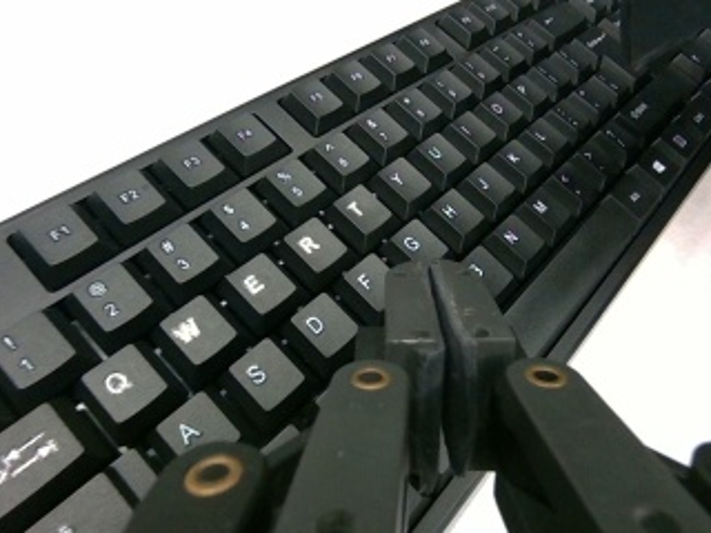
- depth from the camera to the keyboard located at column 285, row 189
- Close to 5.5 in.
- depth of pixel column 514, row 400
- Close to 2.5 in.
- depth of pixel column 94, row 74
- Close to 7.1 in.
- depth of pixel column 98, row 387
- Close to 4.3 in.
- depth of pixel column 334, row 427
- Close to 2.4 in.
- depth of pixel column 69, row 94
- Close to 6.8 in.
